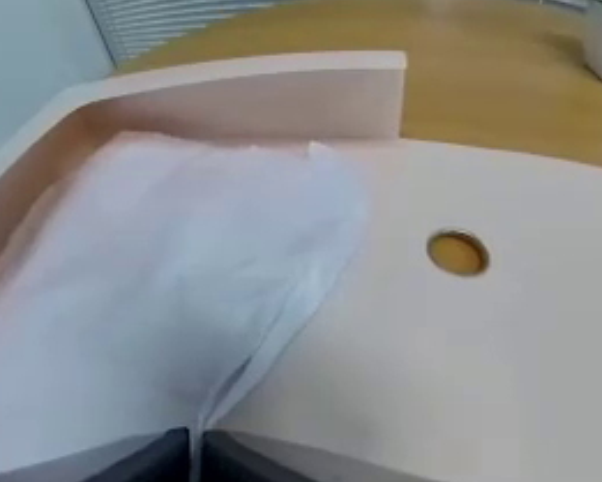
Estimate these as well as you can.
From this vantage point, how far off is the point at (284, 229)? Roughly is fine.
about 16 cm
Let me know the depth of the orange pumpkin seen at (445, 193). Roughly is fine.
I can't answer that: there isn't an orange pumpkin in the photo.
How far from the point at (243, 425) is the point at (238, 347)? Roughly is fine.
about 3 cm
